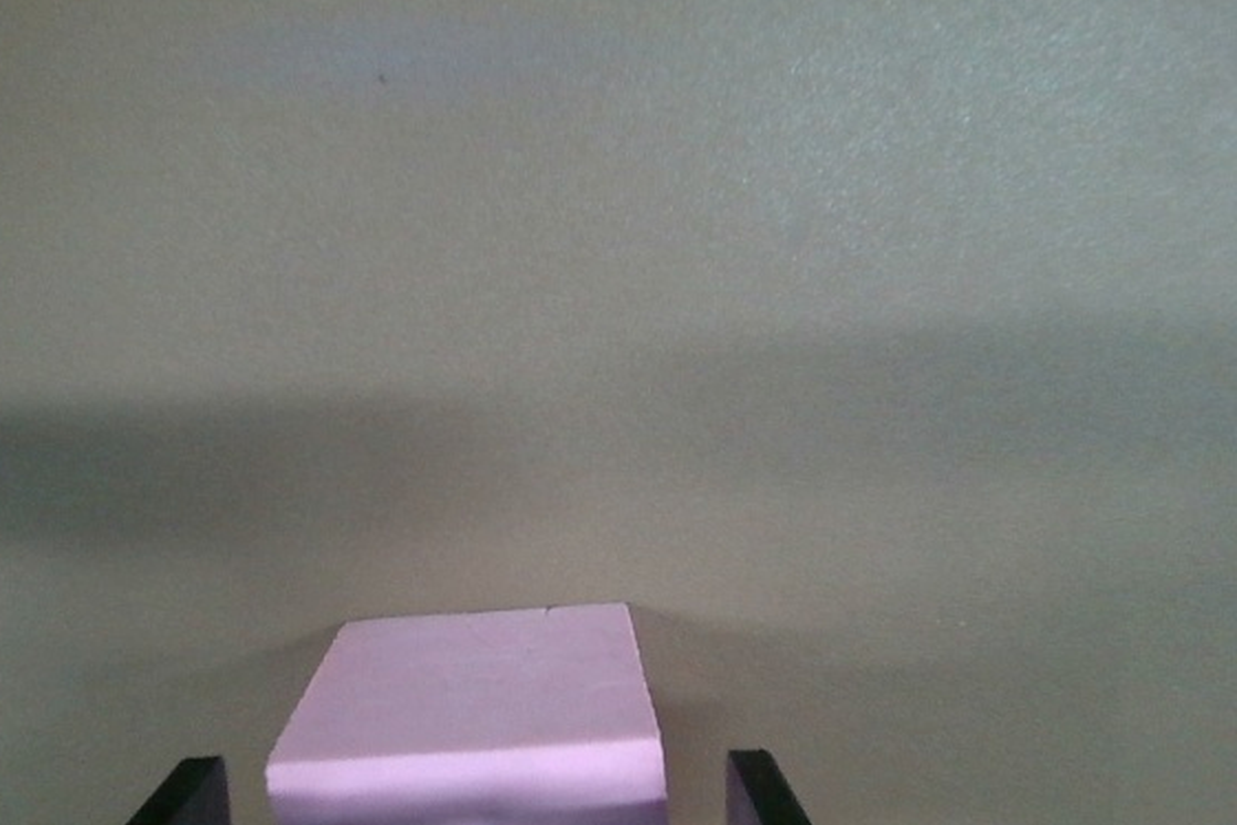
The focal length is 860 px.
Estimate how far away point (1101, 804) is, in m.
0.189
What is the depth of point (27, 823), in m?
0.196
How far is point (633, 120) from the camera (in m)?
0.165
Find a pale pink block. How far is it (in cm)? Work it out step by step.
Position in the image: (470, 729)
Opposite edges: (274, 816), (666, 791)
Size in pixels = sqrt((666 - 274)^2 + (816 - 791)^2) = 393 px
Actual size: about 5.8 cm
Depth = focal length * actual size / size in pixels = 860 * 5.8 / 393 = 12.7 cm
